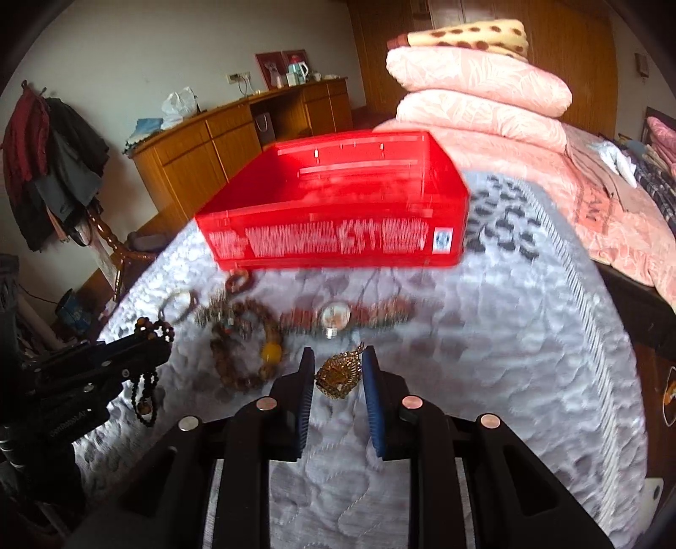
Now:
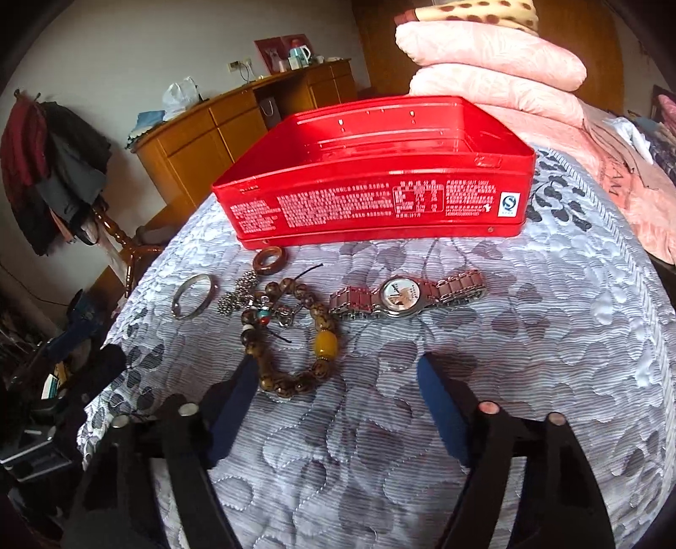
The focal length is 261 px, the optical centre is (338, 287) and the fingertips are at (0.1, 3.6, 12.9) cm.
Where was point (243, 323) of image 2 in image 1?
[213, 333]
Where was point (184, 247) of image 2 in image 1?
[171, 263]
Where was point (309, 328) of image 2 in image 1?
[262, 340]
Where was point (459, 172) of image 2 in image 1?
[393, 215]
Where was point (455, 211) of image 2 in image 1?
[392, 247]
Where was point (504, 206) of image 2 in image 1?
[438, 243]
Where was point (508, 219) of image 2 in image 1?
[442, 253]
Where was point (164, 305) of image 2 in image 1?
[151, 313]
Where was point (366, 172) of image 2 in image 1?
[315, 214]
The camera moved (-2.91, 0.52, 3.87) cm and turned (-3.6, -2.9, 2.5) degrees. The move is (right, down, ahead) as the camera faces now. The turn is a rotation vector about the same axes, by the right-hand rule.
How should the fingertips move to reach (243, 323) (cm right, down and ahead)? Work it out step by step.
Same point in image 1: (213, 333)
Lens distortion: too large to triangulate
Estimated depth ≈ 16.6 cm
Right of the camera ≈ -6.4 cm
Down from the camera ≈ 2.4 cm
Offset = (right, down, depth) - fingertips = (-6.4, 2.4, 16.6) - (0.1, 3.6, 12.9) = (-6.5, -1.2, 3.7) cm
Would closing now pinch that exact spot? no
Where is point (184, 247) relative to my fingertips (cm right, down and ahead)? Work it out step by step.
Same point in image 1: (171, 263)
Lens distortion: too large to triangulate
Estimated depth ≈ 26.9 cm
Right of the camera ≈ -18.3 cm
Down from the camera ≈ -4.8 cm
Offset = (right, down, depth) - fingertips = (-18.3, -4.8, 26.9) - (0.1, 3.6, 12.9) = (-18.4, -8.4, 14.0) cm
Would closing now pinch that exact spot? no
